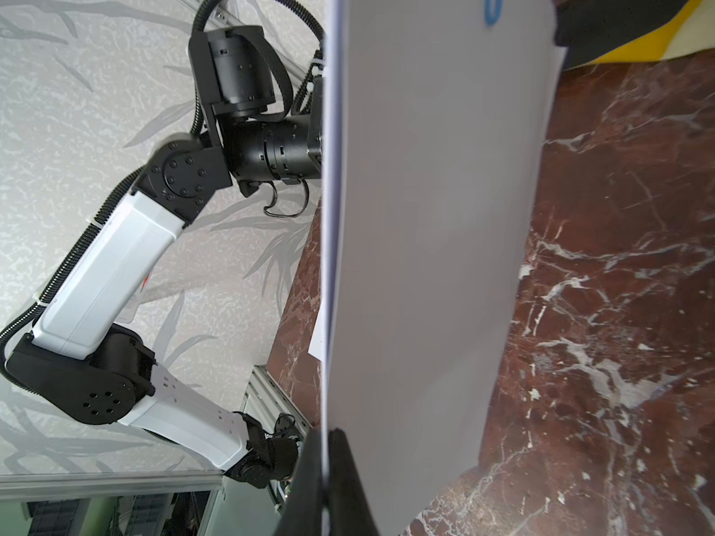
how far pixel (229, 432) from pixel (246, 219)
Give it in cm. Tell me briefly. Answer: Approximately 49.5 cm.
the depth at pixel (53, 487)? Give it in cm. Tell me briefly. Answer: 57.2 cm or so.
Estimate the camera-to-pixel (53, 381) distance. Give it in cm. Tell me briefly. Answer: 26.1 cm.
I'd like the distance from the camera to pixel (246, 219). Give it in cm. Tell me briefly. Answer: It's roughly 76.9 cm from the lens.
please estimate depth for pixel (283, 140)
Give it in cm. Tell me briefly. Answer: About 28.0 cm.
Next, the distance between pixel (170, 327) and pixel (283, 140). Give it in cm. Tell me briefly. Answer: About 62.2 cm, straight-line.
